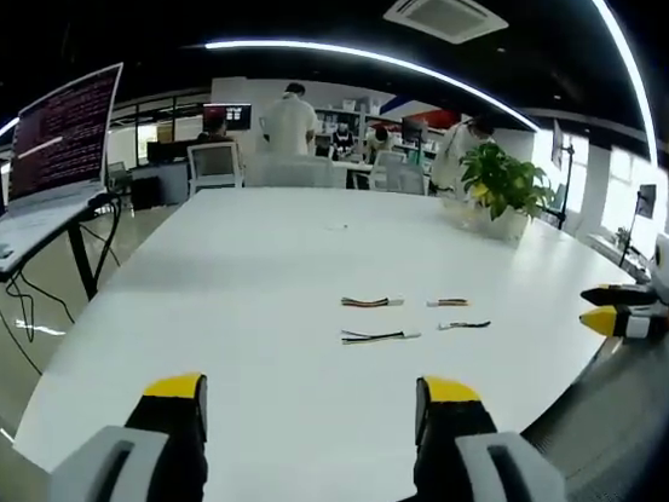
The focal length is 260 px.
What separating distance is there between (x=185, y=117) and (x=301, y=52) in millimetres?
2868

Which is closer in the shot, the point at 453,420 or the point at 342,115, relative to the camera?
the point at 453,420

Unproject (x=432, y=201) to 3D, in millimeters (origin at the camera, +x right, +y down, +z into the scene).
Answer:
(518, -263, 1265)

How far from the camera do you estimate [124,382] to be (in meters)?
0.163

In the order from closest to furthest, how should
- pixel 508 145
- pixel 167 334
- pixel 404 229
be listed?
pixel 167 334, pixel 404 229, pixel 508 145

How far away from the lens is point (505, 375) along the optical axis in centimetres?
22.9

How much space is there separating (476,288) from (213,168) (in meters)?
2.252

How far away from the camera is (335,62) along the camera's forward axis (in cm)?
424.2

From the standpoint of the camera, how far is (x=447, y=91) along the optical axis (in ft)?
15.310

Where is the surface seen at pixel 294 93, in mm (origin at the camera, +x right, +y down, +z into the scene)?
(-397, -1698, 2358)

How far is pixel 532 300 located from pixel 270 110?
270.7cm

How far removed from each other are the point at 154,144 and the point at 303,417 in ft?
17.396

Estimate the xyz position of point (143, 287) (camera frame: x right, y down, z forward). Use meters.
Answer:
(-0.302, 0.055, 0.320)

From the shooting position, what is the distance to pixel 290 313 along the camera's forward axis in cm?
31.6

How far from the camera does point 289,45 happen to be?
3228 millimetres

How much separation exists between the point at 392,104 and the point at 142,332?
262.23 inches

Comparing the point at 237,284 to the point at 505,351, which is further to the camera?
the point at 237,284

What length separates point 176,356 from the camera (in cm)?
21.7

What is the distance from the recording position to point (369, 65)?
4290 mm

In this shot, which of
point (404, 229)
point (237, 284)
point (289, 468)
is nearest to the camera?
point (289, 468)

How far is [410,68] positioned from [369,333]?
5.113m

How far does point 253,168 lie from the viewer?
1229 millimetres

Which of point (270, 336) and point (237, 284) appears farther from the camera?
point (237, 284)
